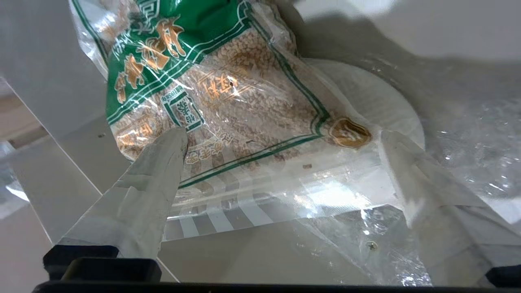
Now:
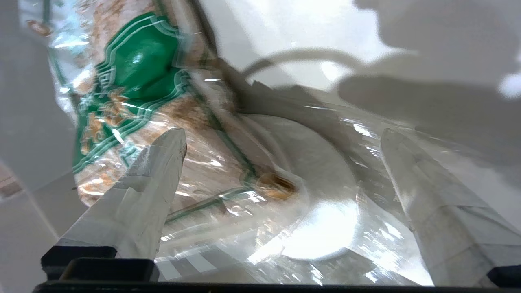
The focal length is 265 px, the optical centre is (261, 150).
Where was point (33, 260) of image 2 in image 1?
[64, 200]
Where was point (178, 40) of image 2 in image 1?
out of view
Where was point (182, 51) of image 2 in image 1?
out of view
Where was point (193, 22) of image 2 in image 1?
out of view
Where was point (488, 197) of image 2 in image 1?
out of view
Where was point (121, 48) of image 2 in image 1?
out of view
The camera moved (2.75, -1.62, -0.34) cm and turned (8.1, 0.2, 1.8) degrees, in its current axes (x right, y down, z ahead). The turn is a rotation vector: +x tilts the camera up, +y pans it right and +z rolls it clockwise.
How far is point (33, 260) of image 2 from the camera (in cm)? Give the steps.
Same point in image 1: (64, 200)
Lens distortion: small
With the camera's turn undone = (64, 200) rotated by (-8.1, -0.2, -1.8) degrees = (57, 247)
Parallax in x = 57 - 33 = 24 px
Pixels from centre = 57 - 261 = -204 px
Depth = (focal length × move right - pixels from centre × move ahead) / parallax = (265 × 2.75 - (-204) × (-0.34)) / 24 = (728.75 - 69.36) / 24 = 659.39 / 24 = 27.5 cm
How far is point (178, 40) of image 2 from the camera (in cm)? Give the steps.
Same point in image 1: out of view, so can't triangulate
Estimated depth ≈ 17.7 cm
